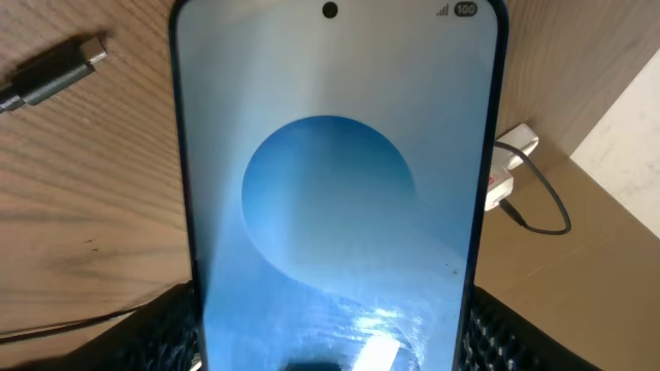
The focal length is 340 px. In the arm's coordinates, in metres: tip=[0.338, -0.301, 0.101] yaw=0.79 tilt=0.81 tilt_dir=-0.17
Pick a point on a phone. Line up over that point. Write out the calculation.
Phone: pixel (337, 92)
Going straight down, the gripper lands at: (329, 304)
Gap right in the picture ≈ 0.020 m
Gap up in the picture ≈ 0.047 m
Picture right, in the arm's axes = (cos(yaw), sin(yaw)) = (cos(0.79), sin(0.79)) = (0.704, 0.710)
Picture up, in the arm's axes = (-sin(yaw), cos(yaw)) = (-0.710, 0.704)
Move = gap right × picture right + gap up × picture up = 0.020 × (0.704, 0.710) + 0.047 × (-0.710, 0.704) = (-0.019, 0.047) m
Target = tip + move = (0.338, -0.301) + (-0.019, 0.047) = (0.319, -0.254) m
Distance to move = √((-0.019)² + 0.047²) = 0.051 m
Lined up before the move (within 0.02 m)? 0.051 ≥ 0.02, so no
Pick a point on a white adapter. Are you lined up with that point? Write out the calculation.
White adapter: pixel (521, 138)
Going straight down, the gripper lands at: (329, 304)
Gap right in the picture ≈ 0.308 m
Gap up in the picture ≈ -0.223 m (as if seen from straight overhead; perspective puts the point's pixel above the landing spot)
Picture right, in the arm's axes = (cos(yaw), sin(yaw)) = (cos(0.79), sin(0.79)) = (0.704, 0.710)
Picture up, in the arm's axes = (-sin(yaw), cos(yaw)) = (-0.710, 0.704)
Move = gap right × picture right + gap up × picture up = 0.308 × (0.704, 0.710) + (-0.223) × (-0.710, 0.704) = (0.375, 0.062) m
Target = tip + move = (0.338, -0.301) + (0.375, 0.062) = (0.713, -0.239) m
Distance to move = √(0.375² + 0.062²) = 0.380 m
Lined up (within 0.02 m)? 0.380 ≥ 0.02, so no
